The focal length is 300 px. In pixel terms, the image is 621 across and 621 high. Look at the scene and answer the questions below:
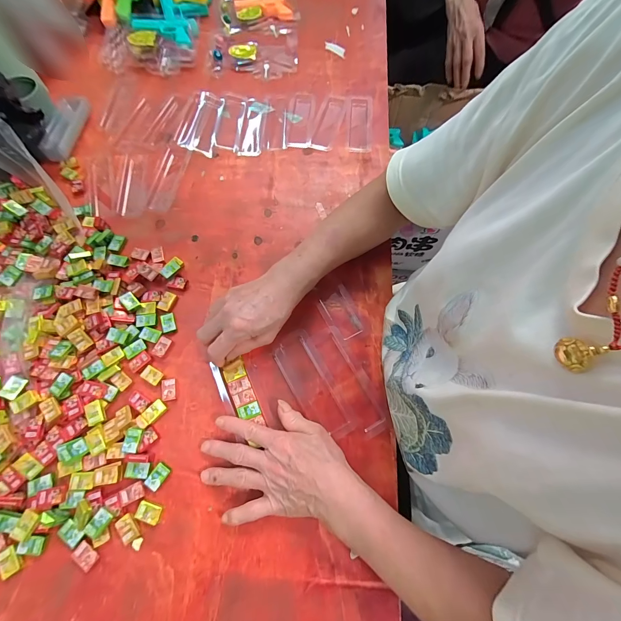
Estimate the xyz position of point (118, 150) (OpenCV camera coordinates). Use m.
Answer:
(-0.322, -0.267, 0.505)

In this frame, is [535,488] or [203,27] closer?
[535,488]

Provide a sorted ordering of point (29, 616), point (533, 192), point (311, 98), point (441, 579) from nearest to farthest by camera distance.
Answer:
point (533, 192)
point (441, 579)
point (29, 616)
point (311, 98)

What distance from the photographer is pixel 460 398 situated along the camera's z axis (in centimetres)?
23.2

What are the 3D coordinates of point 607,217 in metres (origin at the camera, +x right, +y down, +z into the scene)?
(0.158, -0.049, 0.159)

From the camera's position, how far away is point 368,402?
365 mm

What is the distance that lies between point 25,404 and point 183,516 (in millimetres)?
226

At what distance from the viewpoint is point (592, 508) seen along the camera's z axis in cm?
15.2

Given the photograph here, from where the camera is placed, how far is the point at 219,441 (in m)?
0.340

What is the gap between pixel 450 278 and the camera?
0.852 ft

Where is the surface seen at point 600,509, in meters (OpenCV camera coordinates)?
(0.146, 0.100, 0.150)

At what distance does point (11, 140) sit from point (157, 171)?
17.0 centimetres

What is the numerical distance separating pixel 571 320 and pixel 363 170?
0.412m

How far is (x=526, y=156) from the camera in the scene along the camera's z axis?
212mm

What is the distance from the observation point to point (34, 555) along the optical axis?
1.014ft

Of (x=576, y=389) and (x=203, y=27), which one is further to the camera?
(x=203, y=27)

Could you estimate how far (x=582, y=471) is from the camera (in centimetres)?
15.6

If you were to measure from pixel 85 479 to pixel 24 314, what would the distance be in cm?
23.3

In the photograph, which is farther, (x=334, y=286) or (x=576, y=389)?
(x=334, y=286)

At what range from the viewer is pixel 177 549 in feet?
1.034

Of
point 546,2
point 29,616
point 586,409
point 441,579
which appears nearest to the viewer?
point 586,409

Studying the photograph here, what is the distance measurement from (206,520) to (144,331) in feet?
0.764

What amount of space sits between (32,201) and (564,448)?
658 millimetres
